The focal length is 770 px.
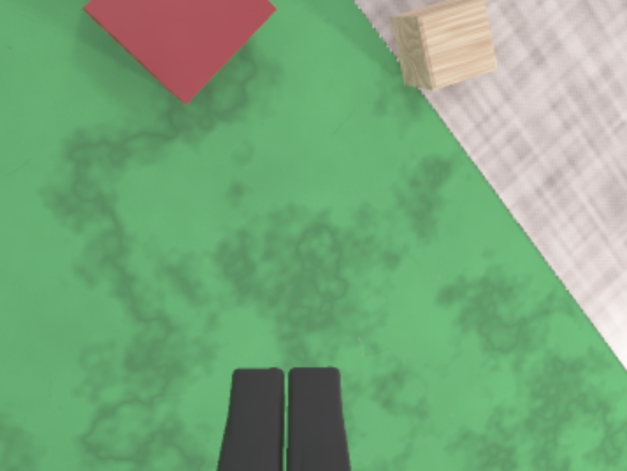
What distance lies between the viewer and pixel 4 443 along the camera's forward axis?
1.099 ft

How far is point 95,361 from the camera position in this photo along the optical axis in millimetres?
337

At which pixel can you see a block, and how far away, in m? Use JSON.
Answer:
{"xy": [180, 7], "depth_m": 0.263}

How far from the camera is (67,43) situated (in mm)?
299

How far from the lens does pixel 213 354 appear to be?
353mm
